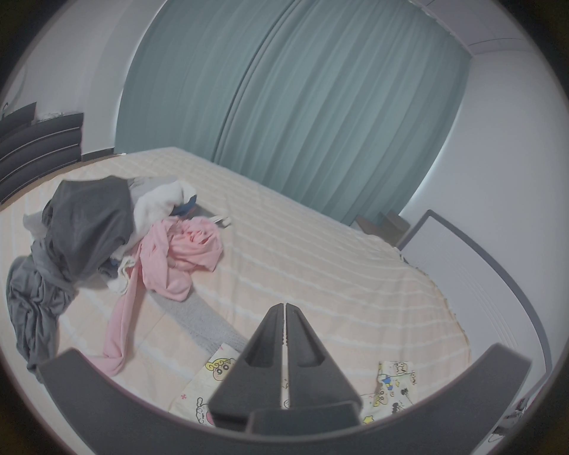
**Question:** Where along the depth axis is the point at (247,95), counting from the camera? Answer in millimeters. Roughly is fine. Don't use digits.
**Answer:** nine hundred twenty-four millimetres

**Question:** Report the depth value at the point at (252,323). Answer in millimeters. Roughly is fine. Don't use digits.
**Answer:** two hundred seventy-four millimetres

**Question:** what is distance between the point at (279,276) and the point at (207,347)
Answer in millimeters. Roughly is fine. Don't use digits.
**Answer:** two hundred fifty-three millimetres

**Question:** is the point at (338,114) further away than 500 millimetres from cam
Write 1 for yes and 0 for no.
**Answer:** 1

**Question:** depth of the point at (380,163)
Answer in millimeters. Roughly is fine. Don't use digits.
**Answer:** one thousand one hundred thirty-one millimetres

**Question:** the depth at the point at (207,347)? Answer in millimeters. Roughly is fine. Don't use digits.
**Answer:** one hundred ninety-eight millimetres

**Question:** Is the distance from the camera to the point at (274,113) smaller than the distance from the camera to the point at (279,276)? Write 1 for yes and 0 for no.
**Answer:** 0

